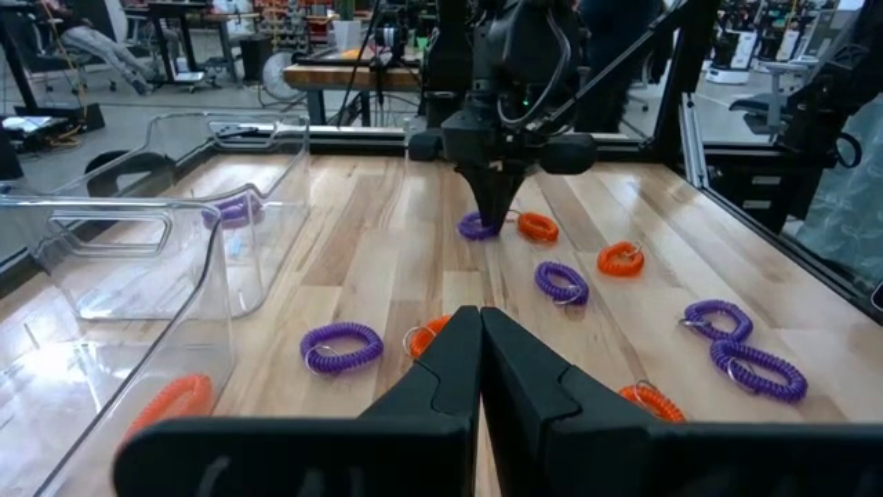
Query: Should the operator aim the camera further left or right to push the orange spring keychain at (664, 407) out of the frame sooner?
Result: left
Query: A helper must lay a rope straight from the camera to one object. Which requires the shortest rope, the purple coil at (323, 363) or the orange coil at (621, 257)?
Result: the purple coil
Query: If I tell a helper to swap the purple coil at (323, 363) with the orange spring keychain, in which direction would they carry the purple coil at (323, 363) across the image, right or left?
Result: right
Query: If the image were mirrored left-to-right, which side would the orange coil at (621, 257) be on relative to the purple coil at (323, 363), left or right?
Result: left
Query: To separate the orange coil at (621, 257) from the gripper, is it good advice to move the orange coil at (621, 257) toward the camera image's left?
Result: no
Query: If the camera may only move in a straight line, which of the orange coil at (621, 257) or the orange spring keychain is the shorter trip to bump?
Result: the orange spring keychain
